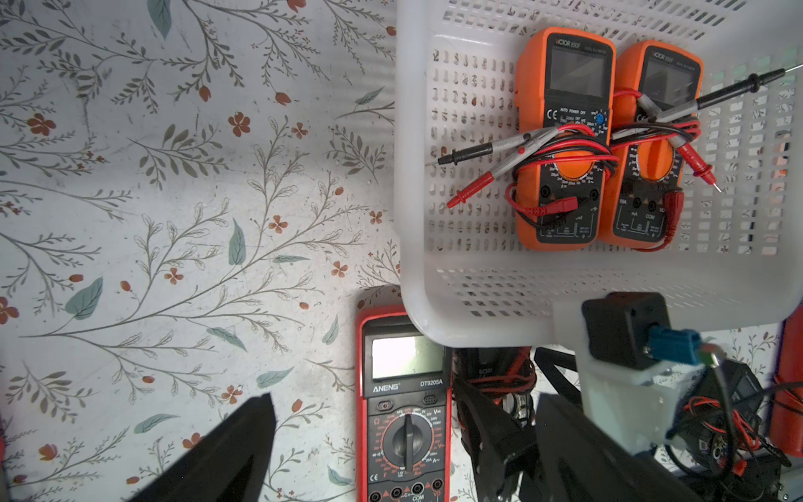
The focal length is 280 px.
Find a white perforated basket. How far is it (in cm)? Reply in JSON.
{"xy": [481, 288], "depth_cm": 22.6}
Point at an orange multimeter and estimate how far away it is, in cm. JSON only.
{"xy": [656, 68], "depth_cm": 25.9}
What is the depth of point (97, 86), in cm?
20.4
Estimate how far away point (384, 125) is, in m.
0.251
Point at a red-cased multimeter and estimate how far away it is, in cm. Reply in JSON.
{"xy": [402, 363], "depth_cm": 24.0}
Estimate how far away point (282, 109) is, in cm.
23.2
